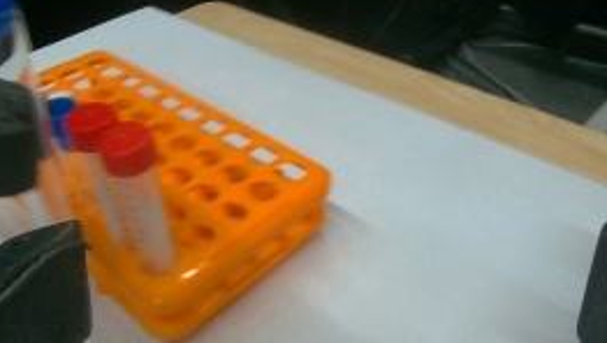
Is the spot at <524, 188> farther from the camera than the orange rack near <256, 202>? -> Yes.
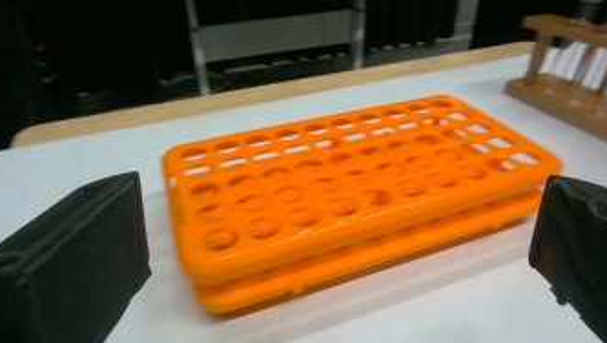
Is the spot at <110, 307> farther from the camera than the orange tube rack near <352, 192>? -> No.
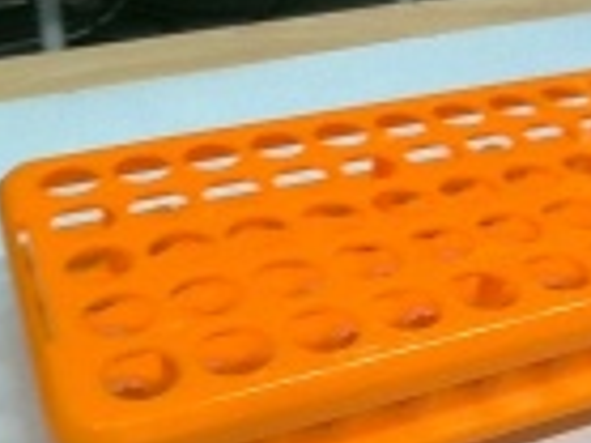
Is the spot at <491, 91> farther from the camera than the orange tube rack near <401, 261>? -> Yes.
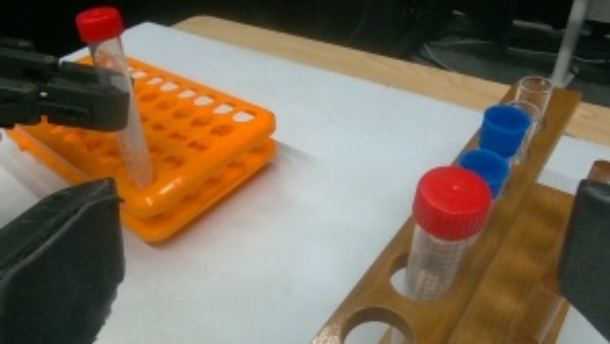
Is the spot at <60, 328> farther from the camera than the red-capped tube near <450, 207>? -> No.
